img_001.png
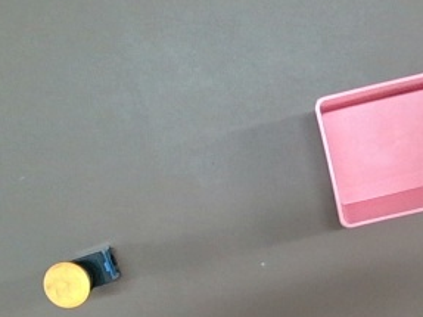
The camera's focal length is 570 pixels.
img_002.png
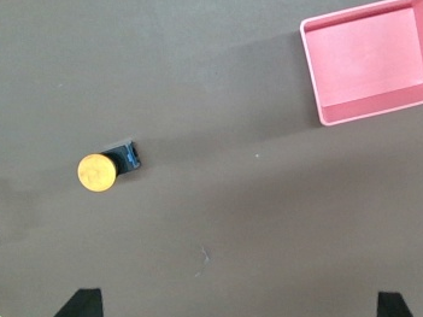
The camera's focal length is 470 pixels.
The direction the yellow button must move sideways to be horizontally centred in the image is right.
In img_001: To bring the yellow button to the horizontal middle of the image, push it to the right.
